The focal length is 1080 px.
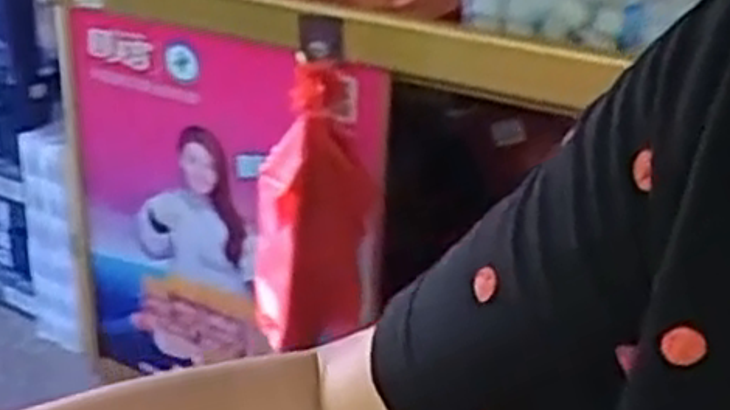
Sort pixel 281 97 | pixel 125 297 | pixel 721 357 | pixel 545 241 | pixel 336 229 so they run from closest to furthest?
pixel 721 357 → pixel 545 241 → pixel 336 229 → pixel 281 97 → pixel 125 297

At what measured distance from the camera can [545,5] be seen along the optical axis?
4.580 ft

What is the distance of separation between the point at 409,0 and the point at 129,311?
74.9 cm

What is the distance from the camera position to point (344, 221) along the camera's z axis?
142.7 cm

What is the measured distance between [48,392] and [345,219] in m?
0.86

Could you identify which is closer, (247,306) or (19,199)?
(247,306)

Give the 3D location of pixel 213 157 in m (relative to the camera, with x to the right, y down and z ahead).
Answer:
(-0.222, -0.069, 1.570)

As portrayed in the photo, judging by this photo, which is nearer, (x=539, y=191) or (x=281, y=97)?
(x=539, y=191)

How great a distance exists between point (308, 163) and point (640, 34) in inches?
16.99

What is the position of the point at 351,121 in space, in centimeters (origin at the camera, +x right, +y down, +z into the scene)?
(-2.0, -11.0, 144.7)

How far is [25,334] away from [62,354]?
0.337 feet

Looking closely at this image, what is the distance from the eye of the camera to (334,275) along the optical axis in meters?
1.45

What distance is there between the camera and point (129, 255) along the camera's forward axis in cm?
177.2

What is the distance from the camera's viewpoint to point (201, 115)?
161.8cm

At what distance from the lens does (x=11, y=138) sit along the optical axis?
1942 mm

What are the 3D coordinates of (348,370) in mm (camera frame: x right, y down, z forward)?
(-6, 57, 378)

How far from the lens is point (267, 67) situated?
156.0 cm

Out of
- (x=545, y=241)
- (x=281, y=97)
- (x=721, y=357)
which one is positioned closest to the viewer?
(x=721, y=357)

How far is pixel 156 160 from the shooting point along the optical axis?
168.9 centimetres

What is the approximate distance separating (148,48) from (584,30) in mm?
624

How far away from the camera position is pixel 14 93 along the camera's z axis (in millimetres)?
1878

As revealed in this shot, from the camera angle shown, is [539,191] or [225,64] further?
[225,64]

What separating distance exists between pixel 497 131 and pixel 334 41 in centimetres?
78.1
